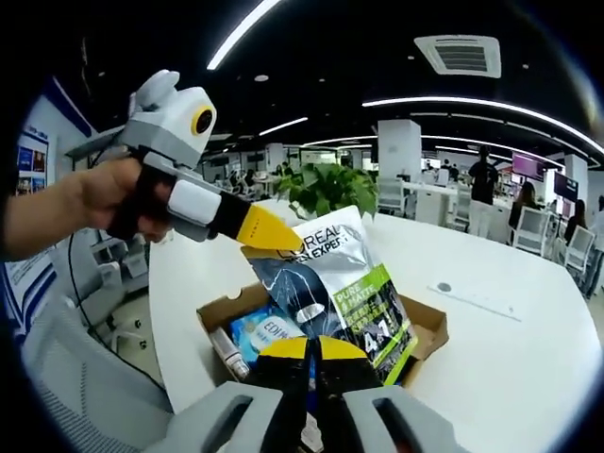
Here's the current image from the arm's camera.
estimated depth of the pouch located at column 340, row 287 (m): 0.145
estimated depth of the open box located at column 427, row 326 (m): 0.293
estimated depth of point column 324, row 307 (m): 0.134
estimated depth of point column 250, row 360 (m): 0.249
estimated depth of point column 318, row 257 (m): 0.145
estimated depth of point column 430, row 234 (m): 0.788
